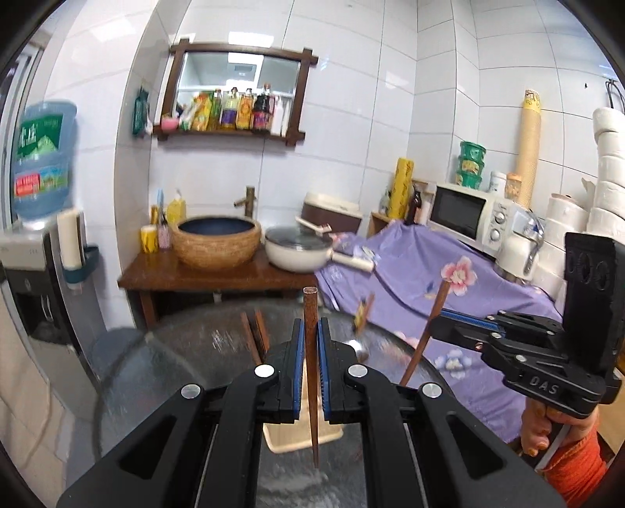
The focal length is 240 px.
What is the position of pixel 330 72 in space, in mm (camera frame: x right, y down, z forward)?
(100, -1047, 1014)

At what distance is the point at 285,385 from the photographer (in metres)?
0.075

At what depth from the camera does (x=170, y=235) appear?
0.975m

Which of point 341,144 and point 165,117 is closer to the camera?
point 165,117

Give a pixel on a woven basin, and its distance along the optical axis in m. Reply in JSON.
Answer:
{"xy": [216, 244], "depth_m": 0.791}

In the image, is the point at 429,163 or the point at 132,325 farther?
the point at 429,163

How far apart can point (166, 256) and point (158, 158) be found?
19.98 inches

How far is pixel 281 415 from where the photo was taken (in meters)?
0.067

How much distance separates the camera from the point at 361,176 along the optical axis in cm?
132.8

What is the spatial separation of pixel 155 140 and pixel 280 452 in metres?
1.312

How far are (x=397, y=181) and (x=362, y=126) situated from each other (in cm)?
38.2

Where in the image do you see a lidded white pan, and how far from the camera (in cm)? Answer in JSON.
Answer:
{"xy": [298, 250], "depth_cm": 88.1}

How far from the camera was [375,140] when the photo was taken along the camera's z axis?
4.140 feet

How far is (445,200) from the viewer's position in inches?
39.68

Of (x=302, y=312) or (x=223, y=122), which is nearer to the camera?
(x=302, y=312)

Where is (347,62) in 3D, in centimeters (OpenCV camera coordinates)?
(20.0, -114.3, 100.4)

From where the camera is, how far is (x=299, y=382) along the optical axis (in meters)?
0.076

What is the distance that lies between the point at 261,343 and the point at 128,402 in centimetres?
33.5

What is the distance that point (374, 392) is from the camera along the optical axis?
68 mm
